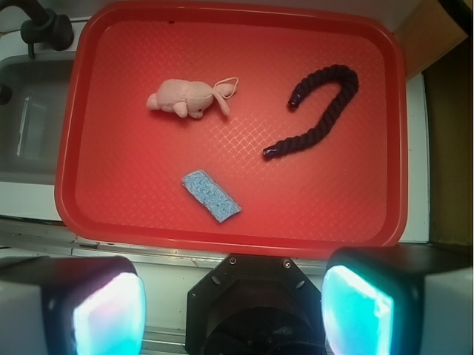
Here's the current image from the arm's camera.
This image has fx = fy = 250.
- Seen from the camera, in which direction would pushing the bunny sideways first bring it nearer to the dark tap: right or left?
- left
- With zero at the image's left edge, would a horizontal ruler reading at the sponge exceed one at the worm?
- no
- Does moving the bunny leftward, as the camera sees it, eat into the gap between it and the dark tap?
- yes
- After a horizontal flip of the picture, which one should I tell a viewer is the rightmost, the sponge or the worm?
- the sponge
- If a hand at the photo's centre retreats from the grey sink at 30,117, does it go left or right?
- right
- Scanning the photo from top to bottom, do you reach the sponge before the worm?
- no
